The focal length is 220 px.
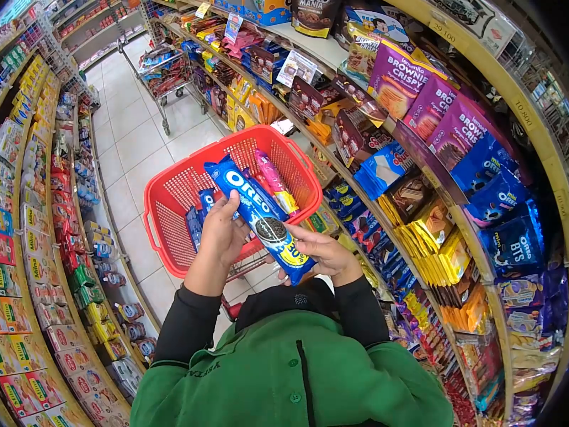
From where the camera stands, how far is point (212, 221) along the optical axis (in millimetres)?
277

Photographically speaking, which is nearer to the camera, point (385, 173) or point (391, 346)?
point (391, 346)

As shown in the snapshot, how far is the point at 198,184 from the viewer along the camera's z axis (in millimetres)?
598

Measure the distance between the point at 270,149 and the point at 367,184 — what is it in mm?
283

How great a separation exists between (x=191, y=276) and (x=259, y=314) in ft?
0.611

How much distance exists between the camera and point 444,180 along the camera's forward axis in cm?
32.1

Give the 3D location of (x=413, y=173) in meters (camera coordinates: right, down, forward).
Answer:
(0.353, -0.110, 0.516)

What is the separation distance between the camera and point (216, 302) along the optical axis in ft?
0.921

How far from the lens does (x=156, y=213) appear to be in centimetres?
46.8

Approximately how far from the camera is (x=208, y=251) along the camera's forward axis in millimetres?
264

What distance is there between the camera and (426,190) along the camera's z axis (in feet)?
1.690

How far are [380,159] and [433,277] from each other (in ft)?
1.104

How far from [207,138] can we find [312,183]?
3.525 ft

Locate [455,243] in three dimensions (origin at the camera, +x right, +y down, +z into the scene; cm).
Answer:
(40.1, 6.8, 38.9)

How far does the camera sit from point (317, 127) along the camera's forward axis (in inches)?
22.94

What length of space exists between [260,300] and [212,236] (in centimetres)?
20.5

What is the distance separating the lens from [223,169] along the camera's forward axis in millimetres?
317

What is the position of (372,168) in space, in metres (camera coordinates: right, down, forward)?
(0.215, -0.109, 0.494)

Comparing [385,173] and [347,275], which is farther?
[385,173]

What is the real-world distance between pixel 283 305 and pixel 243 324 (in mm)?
91
